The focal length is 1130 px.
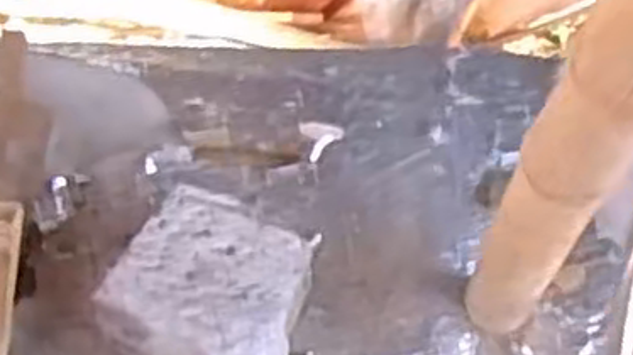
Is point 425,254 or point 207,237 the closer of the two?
point 207,237

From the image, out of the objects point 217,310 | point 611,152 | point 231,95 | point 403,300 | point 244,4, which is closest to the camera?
point 611,152

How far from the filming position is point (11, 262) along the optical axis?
72.9 cm

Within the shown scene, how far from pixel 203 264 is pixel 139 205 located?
0.145 metres

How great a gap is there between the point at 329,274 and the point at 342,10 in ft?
2.661

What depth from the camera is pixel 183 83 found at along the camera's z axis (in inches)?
37.38

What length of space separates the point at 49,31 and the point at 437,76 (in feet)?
2.809

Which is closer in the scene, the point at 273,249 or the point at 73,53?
the point at 273,249

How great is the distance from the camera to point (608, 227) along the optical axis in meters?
0.855

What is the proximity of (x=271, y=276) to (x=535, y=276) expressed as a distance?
7.26 inches

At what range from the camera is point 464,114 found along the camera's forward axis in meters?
0.937

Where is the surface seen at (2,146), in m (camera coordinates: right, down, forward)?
(-0.240, -0.024, 0.857)

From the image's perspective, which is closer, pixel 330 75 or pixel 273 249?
pixel 273 249

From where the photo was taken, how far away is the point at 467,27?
155.2cm

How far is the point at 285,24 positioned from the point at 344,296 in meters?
0.814

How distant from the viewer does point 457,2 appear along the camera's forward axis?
4.908 feet

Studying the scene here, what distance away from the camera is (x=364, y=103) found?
3.078 ft

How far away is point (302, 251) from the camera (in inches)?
30.48

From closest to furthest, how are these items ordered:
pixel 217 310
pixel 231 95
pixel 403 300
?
pixel 217 310, pixel 403 300, pixel 231 95

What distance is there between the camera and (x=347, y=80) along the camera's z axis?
95.3cm

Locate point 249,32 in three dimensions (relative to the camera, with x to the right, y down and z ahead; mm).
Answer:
(-94, -203, 1584)

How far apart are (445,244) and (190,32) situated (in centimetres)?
83.1

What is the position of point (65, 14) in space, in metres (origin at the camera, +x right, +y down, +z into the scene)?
(-0.376, -0.244, 1.679)
